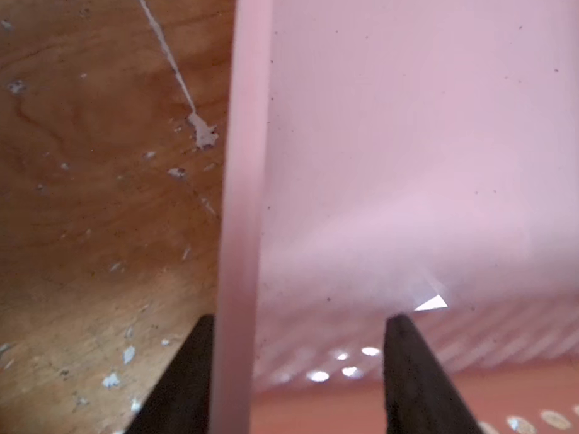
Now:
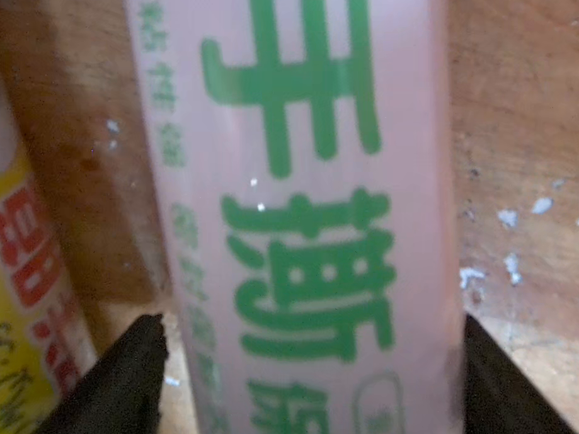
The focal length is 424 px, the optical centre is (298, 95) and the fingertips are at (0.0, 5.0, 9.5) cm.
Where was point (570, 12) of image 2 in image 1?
[56, 232]
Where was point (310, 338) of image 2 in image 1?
out of view
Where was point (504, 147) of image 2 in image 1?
[73, 341]
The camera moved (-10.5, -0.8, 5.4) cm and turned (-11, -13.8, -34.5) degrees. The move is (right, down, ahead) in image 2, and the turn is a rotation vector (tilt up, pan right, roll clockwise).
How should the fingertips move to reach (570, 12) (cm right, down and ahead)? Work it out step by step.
In image 1: (56, 232)
Lens distortion: small
With the camera's turn undone = (56, 232) rotated by (11, 13.8, 34.5) degrees = (167, 28)
Parallax in x = 167 - 570 = -403 px
Pixels from centre = 167 - 298 = -131 px
Depth = (focal length × move right - pixels from centre × move ahead) / parallax = (424 × (-10.5) - (-131) × 5.4) / (-403) = (-4452 - (-707.4)) / (-403) = -3744.6 / (-403) = 9.3 cm
Right of the camera = (x - centre x) × depth / focal length = (570 - 298) × 9.3 / 424 = 6.0 cm
Down from the camera = (y - centre y) × depth / focal length = (12 - 95) × 9.3 / 424 = -1.8 cm
From the fingertips = (right, down, depth) - fingertips = (6.0, -1.8, 9.3) - (0.0, 5.0, 9.5) = (6.0, -6.8, -0.2) cm
Is that point where the fingertips would close? no
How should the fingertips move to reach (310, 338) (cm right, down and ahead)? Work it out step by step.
In image 1: out of view, so can't triangulate
Estimated depth ≈ 5.3 cm
Right of the camera ≈ 0.2 cm
Down from the camera ≈ 2.9 cm
From the fingertips = (right, down, depth) - fingertips = (0.2, 2.9, 5.3) - (0.0, 5.0, 9.5) = (0.2, -2.1, -4.2) cm
Is that point where the fingertips would close? no
